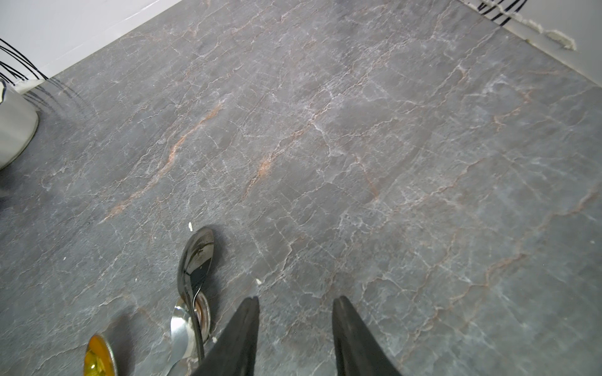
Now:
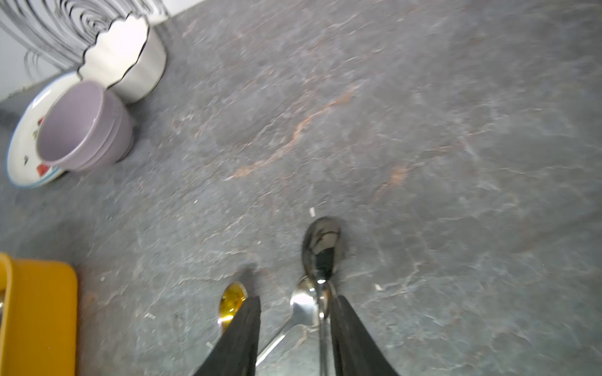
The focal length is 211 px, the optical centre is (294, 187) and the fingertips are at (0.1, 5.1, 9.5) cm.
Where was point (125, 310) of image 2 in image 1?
out of view
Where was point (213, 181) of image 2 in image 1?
[86, 229]
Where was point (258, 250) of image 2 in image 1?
[135, 288]
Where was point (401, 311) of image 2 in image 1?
[282, 298]
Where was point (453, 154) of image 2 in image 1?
[306, 135]
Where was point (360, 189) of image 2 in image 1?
[234, 189]
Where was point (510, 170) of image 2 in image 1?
[350, 135]
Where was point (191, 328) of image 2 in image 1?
out of view
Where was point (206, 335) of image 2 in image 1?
out of view
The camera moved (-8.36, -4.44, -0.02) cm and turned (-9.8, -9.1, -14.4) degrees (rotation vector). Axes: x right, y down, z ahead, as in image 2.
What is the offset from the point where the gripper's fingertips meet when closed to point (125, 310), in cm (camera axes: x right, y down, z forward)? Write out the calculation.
Same point in image 1: out of view, so can't triangulate
Estimated depth ≈ 24.0 cm
Right of the camera ≈ -19.3 cm
Down from the camera ≈ 13.1 cm
Offset = (right, down, depth) - fingertips = (-19.3, 13.1, 24.0) - (0.1, 5.1, 9.5) = (-19.4, 8.0, 14.5) cm
Would the fingertips close on that exact spot? no
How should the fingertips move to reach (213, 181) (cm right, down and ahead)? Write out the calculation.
Same point in image 1: (86, 229)
Lens distortion: small
With the camera's turn undone = (86, 229) rotated by (9.8, 9.1, 14.4) degrees = (144, 147)
Parallax in x = 144 - 213 = -69 px
Pixels from centre = 144 - 294 = -150 px
Depth = (focal length · move right - pixels from centre · move ahead) / parallax = (211 · (-8.36) - (-150) · (-0.02)) / (-69) = (-1763.96 - 3) / (-69) = -1766.96 / (-69) = 25.6 cm
Right of the camera = (x - centre x) · depth / focal length = (213 - 294) · 25.6 / 211 = -9.8 cm
Down from the camera = (y - centre y) · depth / focal length = (181 - 187) · 25.6 / 211 = -0.7 cm
Offset = (right, down, depth) - fingertips = (-9.8, -0.7, 25.6) - (0.1, 5.1, 9.5) = (-9.9, -5.8, 16.1) cm
Would the fingertips close on that exact spot? no
